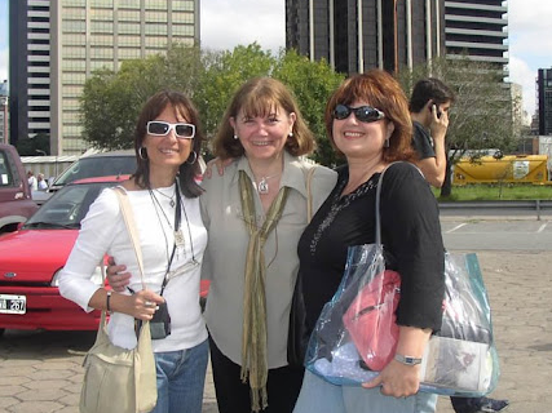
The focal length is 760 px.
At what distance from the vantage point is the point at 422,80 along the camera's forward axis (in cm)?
403

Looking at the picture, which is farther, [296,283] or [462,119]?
[462,119]

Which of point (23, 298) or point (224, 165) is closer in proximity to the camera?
point (224, 165)

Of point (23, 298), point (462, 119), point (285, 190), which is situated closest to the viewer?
point (285, 190)

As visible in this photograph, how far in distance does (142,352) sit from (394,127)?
1064 millimetres

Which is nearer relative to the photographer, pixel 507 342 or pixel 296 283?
pixel 296 283

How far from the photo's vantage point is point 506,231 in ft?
62.9

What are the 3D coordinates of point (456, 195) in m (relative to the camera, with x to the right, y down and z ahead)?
(9.32, -0.57, 38.75)

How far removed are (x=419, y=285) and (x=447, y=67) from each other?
42441 mm

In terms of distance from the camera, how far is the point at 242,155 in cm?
283

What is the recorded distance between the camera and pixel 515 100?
4653 cm

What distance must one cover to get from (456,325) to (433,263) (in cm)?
21

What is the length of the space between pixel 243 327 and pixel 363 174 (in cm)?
66

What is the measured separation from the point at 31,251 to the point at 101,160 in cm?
300

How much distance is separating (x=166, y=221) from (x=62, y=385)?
3.58 m

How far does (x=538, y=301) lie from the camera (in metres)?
8.98

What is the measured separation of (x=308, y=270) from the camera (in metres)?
2.34

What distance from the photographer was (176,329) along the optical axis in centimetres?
250

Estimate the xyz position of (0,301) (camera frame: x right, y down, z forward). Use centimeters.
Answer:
(-232, 80, 643)

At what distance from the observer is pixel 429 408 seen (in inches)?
86.4

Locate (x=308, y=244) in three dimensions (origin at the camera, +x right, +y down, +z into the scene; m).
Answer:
(0.10, 0.12, 2.34)

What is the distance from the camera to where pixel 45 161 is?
76534mm

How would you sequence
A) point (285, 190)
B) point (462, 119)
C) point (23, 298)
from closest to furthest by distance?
point (285, 190) → point (23, 298) → point (462, 119)
